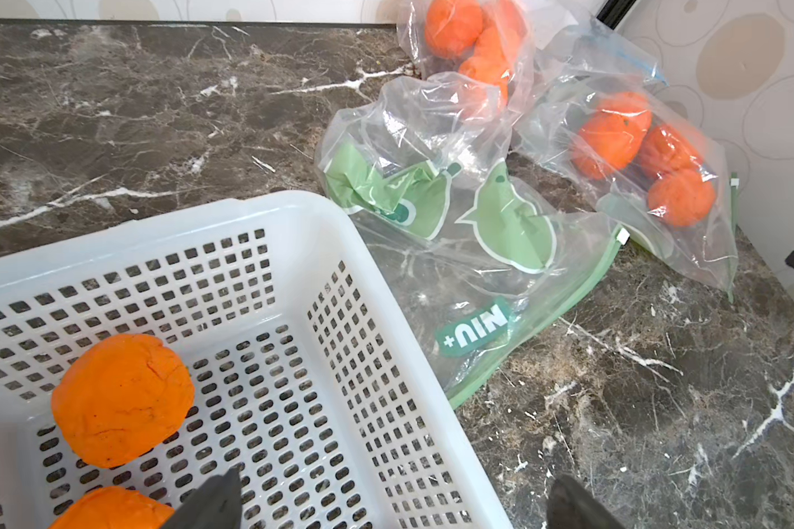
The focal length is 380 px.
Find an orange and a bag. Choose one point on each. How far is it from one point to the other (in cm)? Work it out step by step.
Orange: at (122, 397), depth ≈ 20.6 cm
Bag: at (489, 262), depth ≈ 31.8 cm
Difference across the image ≈ 24.2 cm
Depth difference = 31.8 − 20.6 = 11.2 cm
Straight-line distance = √(difference across the image² + depth difference²) = √(24.2² + 11.2²) = 26.7 cm
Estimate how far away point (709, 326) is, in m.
0.451
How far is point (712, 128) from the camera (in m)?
0.609
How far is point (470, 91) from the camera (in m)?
0.358
